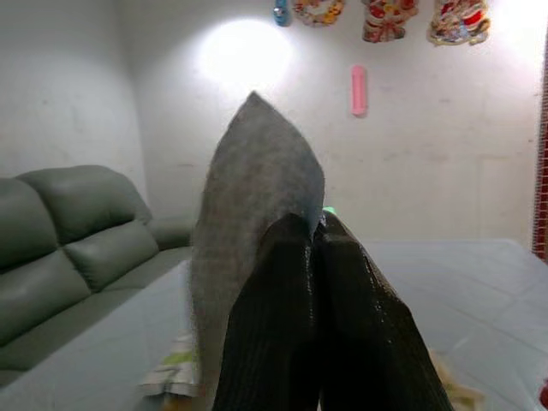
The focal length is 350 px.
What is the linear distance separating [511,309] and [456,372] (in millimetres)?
193

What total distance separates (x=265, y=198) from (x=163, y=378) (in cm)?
33.6

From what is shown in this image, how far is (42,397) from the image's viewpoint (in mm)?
394

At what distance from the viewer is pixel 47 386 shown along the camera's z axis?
41.2cm

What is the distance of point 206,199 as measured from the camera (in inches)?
4.61

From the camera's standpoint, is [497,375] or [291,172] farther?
[497,375]

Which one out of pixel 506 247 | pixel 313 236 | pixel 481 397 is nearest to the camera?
pixel 313 236

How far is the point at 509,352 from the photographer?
1.340ft

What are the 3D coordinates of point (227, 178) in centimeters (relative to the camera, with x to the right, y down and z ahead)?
(-1.5, -0.7, 11.2)

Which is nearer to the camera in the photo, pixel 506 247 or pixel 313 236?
pixel 313 236

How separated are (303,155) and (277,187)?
0.013 metres

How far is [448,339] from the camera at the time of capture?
44.1cm

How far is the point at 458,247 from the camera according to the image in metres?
0.853

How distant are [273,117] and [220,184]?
0.028 m

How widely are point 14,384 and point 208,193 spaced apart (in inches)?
18.71

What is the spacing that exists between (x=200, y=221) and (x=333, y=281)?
0.214ft

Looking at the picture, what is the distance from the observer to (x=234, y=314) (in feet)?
0.214

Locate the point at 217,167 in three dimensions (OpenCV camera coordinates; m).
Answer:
(-0.019, -0.011, 0.117)

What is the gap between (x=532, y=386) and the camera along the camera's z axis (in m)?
0.353

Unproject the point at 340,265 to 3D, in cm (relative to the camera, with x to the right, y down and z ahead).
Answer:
(1.3, 1.2, 6.7)

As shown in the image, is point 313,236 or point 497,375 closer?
point 313,236

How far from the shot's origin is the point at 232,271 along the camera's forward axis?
10.6 cm

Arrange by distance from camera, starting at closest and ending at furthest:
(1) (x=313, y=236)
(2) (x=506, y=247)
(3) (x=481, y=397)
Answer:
(1) (x=313, y=236), (3) (x=481, y=397), (2) (x=506, y=247)
